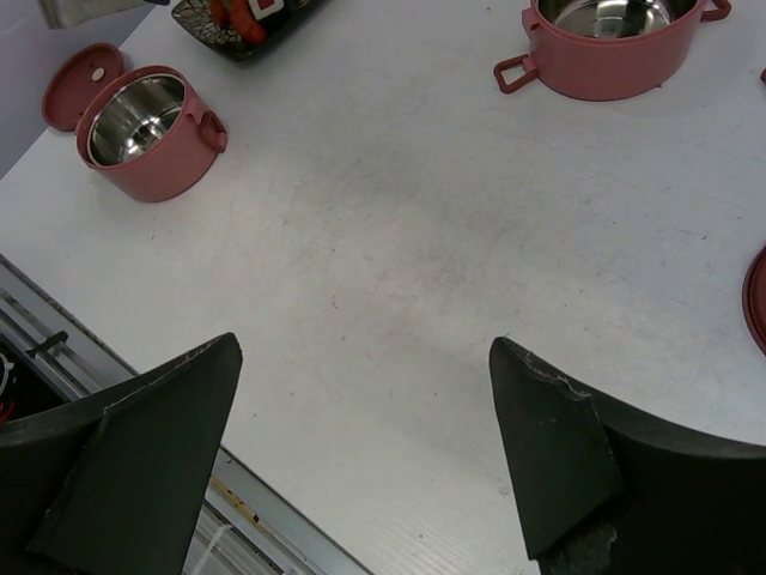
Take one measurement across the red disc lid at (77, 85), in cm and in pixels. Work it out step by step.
Physical size ≈ 14.4 cm
Edge pixels: (46, 122), (113, 45)
Size in pixels = √((113 − 46)² + (122 − 45)²) = 102 px
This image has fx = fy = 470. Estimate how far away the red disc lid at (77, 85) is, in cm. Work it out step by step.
Distance from the camera = focal length × physical size ÷ size in pixels = 470 × 14.4 ÷ 102 = 66.4 cm
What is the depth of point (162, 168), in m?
0.500
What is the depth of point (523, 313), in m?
0.380
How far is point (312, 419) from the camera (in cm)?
39.4
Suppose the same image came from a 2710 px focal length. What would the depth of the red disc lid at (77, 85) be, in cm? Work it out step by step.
Distance from the camera = focal length × physical size ÷ size in pixels = 2710 × 14.4 ÷ 102 = 382.6 cm
